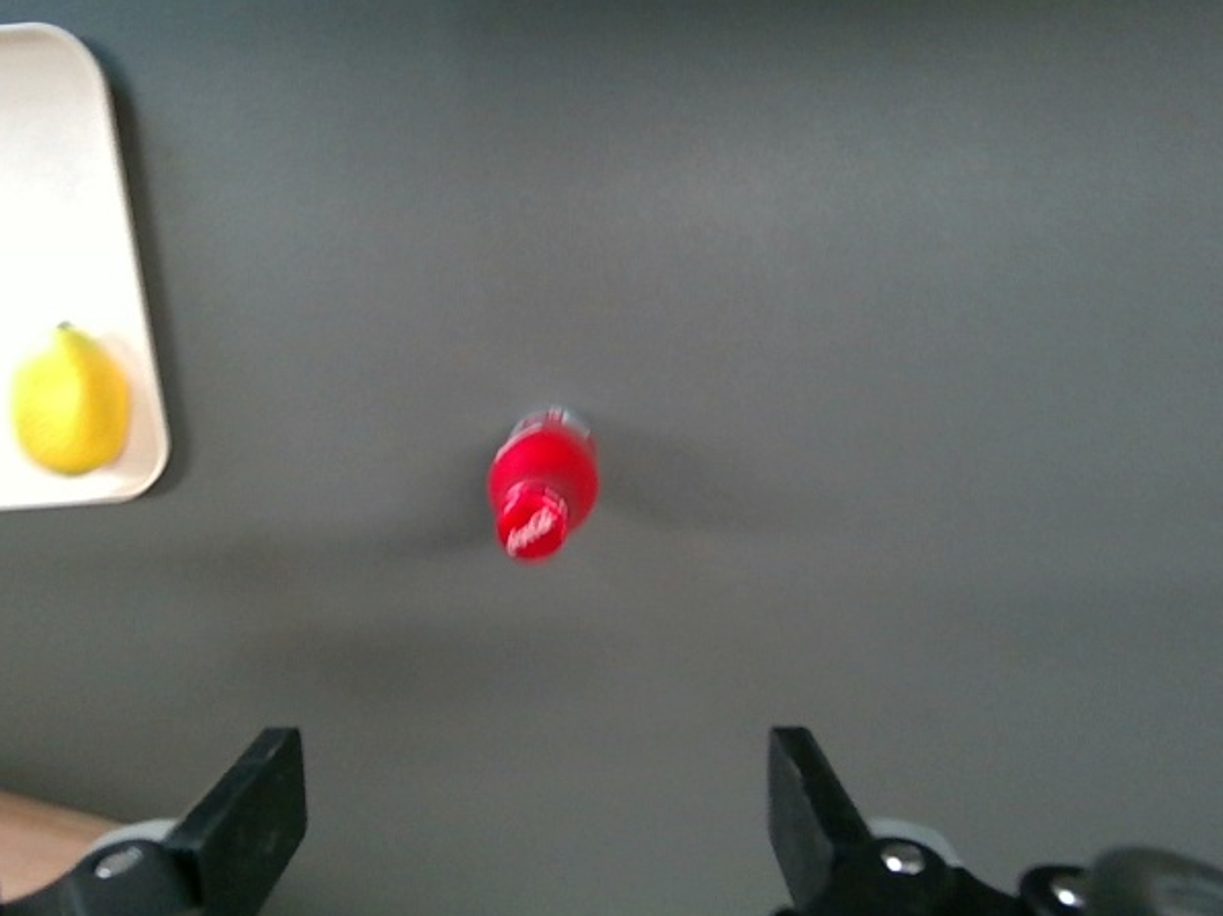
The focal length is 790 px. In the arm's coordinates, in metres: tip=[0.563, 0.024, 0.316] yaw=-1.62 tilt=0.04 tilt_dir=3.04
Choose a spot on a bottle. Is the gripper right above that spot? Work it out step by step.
Bottle: pixel (541, 484)
Where the gripper would land: (555, 529)
Gap right in the picture ≈ -0.007 m
Gap up in the picture ≈ 0.016 m
Picture right, in the arm's axes = (cos(yaw), sin(yaw)) = (cos(-1.62), sin(-1.62)) = (-0.049, -0.999)
Picture up, in the arm's axes = (-sin(yaw), cos(yaw)) = (0.999, -0.049)
Move = gap right · picture right + gap up · picture up = -0.007 · (-0.049, -0.999) + 0.016 · (0.999, -0.049) = (0.016, 0.006) m
Target = tip + move = (0.563, 0.024) + (0.016, 0.006) = (0.579, 0.030) m
Distance to move = √(0.016² + 0.006²) = 0.017 m
Lined up (within 0.02 m)? 0.017 < 0.02, so yes
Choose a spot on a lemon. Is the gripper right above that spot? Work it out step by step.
Lemon: pixel (68, 392)
Where the gripper would land: (555, 529)
Gap right in the picture ≈ -0.260 m
Gap up in the picture ≈ 0.055 m
Picture right, in the arm's axes = (cos(yaw), sin(yaw)) = (cos(-1.62), sin(-1.62)) = (-0.049, -0.999)
Picture up, in the arm's axes = (-sin(yaw), cos(yaw)) = (0.999, -0.049)
Move = gap right · picture right + gap up · picture up = -0.260 · (-0.049, -0.999) + 0.055 · (0.999, -0.049) = (0.068, 0.257) m
Target = tip + move = (0.563, 0.024) + (0.068, 0.257) = (0.631, 0.281) m
Distance to move = √(0.068² + 0.257²) = 0.266 m
Lined up (within 0.02 m)? 0.266 ≥ 0.02, so no
